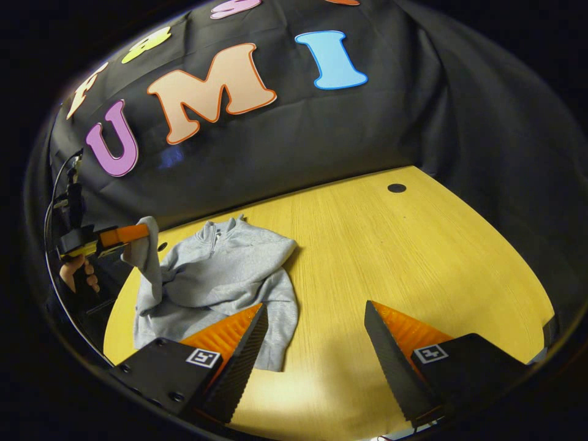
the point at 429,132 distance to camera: 0.528 meters
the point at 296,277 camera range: 0.373 meters
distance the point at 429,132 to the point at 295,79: 0.512 meters
